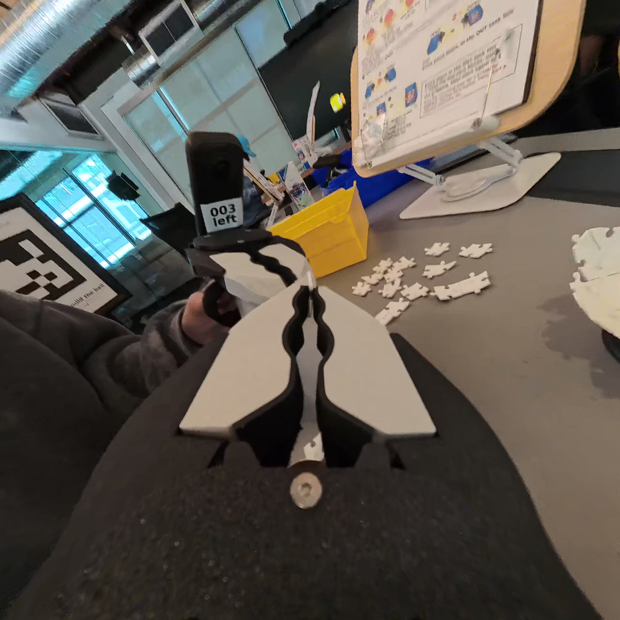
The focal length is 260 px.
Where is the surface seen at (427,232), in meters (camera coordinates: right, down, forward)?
(0.207, -0.135, 0.457)

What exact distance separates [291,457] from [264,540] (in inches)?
9.33

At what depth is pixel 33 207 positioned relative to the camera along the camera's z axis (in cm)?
60.2

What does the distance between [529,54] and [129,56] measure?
18.014 ft

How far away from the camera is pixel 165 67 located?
3515 mm

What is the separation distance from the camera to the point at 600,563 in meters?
0.124

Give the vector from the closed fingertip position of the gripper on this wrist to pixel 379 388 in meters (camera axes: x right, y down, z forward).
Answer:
(0.020, 0.033, -0.069)

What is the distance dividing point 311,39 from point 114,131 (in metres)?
3.411

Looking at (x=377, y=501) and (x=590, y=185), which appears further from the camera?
(x=590, y=185)

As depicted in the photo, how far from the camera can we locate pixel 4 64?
2.302 meters

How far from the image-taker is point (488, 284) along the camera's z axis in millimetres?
288

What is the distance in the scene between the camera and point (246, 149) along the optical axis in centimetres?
294.8

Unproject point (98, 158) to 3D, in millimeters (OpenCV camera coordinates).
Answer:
(-3333, -2388, 4089)

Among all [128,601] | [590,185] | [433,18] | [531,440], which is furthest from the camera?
[433,18]

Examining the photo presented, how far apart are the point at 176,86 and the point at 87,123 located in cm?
144.5

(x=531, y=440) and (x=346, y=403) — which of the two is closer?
(x=346, y=403)

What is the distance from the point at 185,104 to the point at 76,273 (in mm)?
5123

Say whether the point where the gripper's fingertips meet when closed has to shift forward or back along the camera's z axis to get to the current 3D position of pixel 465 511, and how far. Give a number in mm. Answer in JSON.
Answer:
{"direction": "back", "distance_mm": 96}

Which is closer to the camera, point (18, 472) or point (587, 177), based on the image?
point (18, 472)

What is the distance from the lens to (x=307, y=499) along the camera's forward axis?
0.171 feet

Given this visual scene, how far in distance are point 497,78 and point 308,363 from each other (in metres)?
0.419

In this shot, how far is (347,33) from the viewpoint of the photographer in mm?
2873

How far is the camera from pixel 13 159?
10.123 ft

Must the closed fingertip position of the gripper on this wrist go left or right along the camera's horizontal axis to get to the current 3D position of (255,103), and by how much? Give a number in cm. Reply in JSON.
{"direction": "left", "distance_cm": 91.1}

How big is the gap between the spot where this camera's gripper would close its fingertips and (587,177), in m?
0.454

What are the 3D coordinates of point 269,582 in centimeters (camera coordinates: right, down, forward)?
(-0.6, 4.1, 3.9)

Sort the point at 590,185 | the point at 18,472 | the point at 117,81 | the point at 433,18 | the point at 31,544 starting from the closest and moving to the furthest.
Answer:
the point at 31,544
the point at 18,472
the point at 590,185
the point at 433,18
the point at 117,81
